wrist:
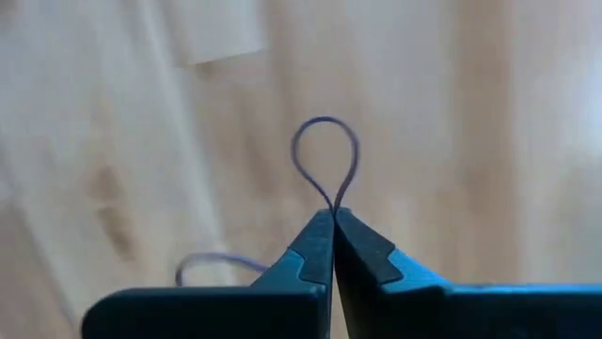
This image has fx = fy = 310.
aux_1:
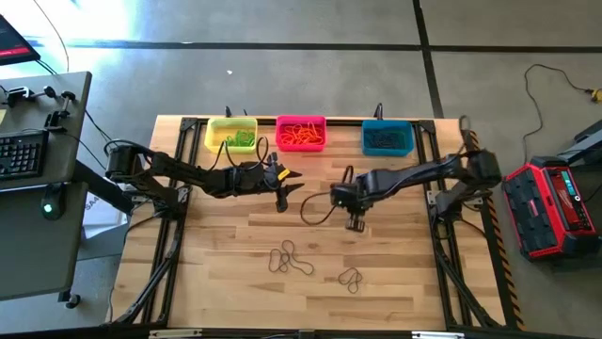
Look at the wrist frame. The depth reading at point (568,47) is 15.1 cm.
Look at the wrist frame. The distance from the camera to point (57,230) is 15.4 cm.
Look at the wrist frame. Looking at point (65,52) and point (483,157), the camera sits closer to point (65,52).
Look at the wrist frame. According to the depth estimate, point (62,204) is 15.1 cm from the camera.
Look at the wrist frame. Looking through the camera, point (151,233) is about 15.7 cm away.
